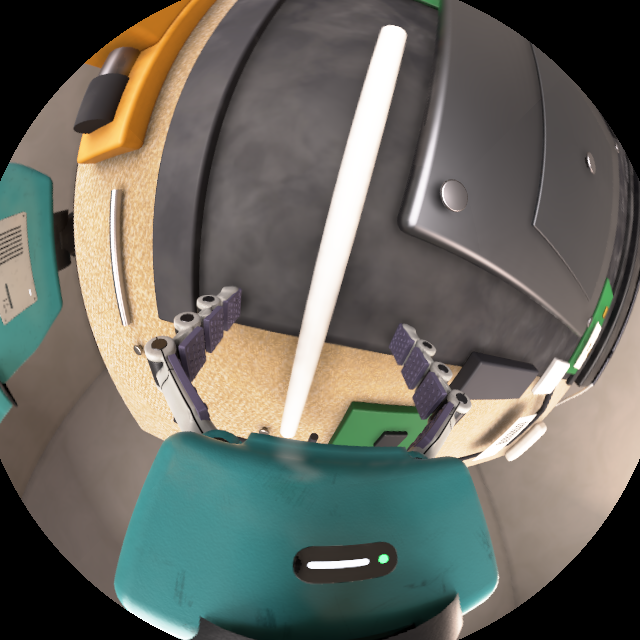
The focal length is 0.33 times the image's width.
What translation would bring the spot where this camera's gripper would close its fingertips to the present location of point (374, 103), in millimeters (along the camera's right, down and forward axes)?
(29, -115, -83)

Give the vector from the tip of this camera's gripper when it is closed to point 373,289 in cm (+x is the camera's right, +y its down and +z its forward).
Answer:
(3.6, -2.0, -1.1)

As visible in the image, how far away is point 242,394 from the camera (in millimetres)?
241

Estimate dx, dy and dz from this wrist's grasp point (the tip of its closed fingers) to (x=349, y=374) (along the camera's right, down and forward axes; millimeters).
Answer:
(32, 60, 71)

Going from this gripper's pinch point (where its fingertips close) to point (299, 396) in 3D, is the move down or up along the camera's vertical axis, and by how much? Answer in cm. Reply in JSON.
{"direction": "down", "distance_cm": 6.4}

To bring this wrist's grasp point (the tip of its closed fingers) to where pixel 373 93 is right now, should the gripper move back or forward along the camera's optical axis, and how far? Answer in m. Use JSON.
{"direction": "back", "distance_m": 0.087}

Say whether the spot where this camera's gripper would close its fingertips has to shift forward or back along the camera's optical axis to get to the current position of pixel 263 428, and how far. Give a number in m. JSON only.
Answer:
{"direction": "forward", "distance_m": 0.124}

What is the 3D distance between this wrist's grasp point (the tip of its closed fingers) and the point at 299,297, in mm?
22

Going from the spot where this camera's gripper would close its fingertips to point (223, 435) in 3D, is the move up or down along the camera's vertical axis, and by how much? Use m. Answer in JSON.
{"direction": "down", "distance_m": 0.033}

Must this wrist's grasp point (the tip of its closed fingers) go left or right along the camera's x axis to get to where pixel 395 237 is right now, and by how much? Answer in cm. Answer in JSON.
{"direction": "right", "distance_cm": 4.8}

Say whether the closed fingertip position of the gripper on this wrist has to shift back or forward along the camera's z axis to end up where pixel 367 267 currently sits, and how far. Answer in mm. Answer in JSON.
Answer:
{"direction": "back", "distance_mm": 19}

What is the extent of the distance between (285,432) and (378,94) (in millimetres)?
280

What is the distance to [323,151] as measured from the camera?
0.096m

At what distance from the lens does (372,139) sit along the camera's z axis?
79mm

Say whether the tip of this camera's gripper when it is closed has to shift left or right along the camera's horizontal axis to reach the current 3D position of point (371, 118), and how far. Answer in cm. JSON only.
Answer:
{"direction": "right", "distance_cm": 2.7}

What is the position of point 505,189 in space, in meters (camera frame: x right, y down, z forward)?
(0.120, -0.084, 0.079)

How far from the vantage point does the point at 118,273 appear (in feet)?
0.499

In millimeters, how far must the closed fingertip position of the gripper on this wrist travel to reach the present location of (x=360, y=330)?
31
